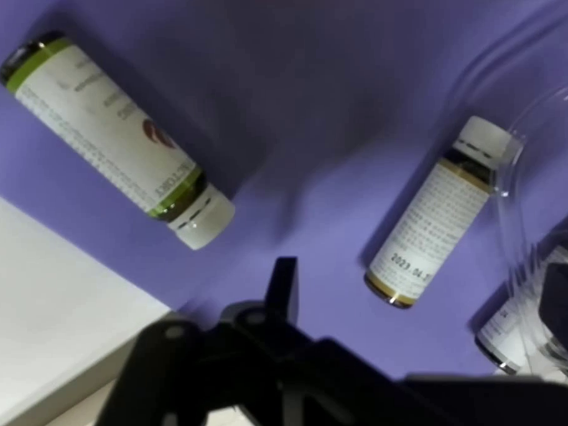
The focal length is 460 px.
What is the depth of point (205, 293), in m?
0.192
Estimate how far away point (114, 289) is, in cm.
18.5
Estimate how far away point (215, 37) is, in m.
0.157
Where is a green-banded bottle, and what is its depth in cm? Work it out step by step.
Pixel: (104, 129)
Edge pixels: (94, 167), (144, 111)
Span in the image = sqrt((144 - 94)^2 + (167 - 111)^2) = 75 px
Real span ≈ 2.4 cm
Distance = focal length * real span / span in the image = 460 * 2.4 / 75 = 14.7 cm
